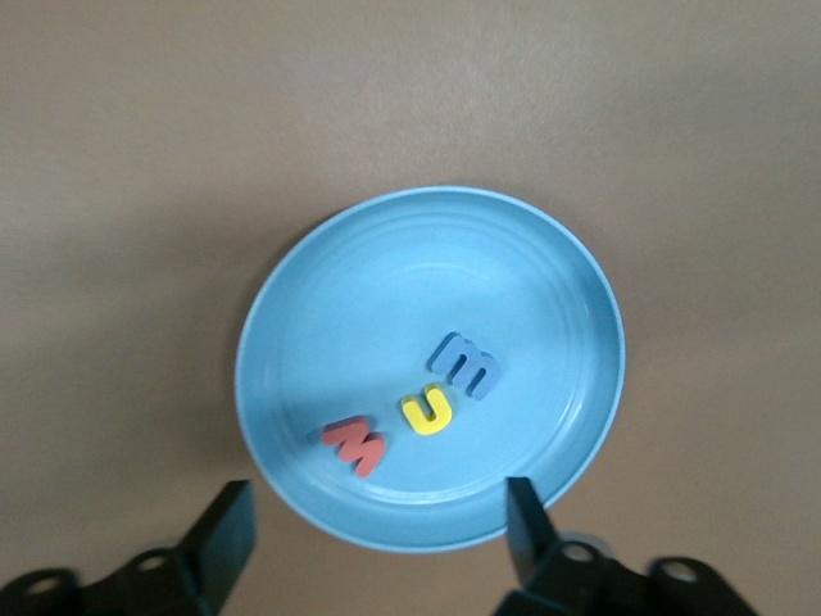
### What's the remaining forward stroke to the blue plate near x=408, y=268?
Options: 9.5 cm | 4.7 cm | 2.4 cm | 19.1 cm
9.5 cm

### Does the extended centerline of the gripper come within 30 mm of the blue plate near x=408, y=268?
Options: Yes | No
No

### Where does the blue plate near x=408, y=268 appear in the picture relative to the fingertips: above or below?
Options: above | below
above

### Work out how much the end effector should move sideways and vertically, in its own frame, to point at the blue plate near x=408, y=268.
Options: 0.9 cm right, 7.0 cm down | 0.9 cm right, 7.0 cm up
0.9 cm right, 7.0 cm up

